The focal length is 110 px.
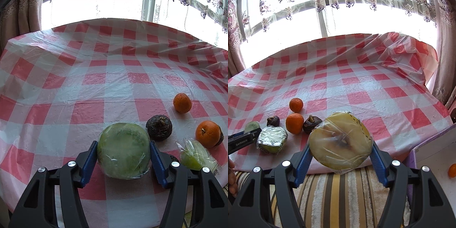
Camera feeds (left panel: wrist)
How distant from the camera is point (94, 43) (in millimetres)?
380

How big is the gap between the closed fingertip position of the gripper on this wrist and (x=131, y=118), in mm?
58

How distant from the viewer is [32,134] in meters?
0.151

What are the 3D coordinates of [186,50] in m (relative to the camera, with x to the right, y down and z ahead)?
(0.360, -0.332, 0.391)

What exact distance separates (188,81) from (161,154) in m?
0.305

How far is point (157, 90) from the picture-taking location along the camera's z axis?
0.227 m

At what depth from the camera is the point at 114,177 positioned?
0.093 metres

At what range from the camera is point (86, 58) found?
0.351 metres

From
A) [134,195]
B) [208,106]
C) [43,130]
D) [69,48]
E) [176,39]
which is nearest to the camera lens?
[134,195]

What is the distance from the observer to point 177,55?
0.412 metres

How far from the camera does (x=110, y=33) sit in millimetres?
395

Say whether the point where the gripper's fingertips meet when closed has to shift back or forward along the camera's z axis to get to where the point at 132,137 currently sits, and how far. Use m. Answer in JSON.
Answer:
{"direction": "back", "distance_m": 0.024}

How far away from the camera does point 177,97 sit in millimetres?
171

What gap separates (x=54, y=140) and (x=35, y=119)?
75 mm

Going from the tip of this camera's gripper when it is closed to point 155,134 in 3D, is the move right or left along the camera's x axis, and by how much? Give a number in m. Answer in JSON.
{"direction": "right", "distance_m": 0.044}

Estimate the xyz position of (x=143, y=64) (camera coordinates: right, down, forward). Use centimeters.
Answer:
(9.7, -17.4, 33.6)

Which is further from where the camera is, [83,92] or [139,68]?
[139,68]

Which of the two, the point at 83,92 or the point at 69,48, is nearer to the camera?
the point at 83,92

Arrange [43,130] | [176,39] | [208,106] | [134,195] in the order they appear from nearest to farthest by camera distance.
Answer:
[134,195]
[43,130]
[208,106]
[176,39]

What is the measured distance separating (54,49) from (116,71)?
22.4 cm

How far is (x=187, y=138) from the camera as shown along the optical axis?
0.472 ft

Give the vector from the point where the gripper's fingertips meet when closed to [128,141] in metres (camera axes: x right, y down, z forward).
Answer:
(0.002, -0.011, -0.026)

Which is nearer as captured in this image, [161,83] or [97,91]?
[97,91]

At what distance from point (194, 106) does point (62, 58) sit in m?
0.391

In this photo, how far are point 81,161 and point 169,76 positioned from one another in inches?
12.22

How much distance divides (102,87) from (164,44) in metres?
0.423

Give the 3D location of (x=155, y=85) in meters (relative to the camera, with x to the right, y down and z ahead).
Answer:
(0.100, -0.071, 0.243)
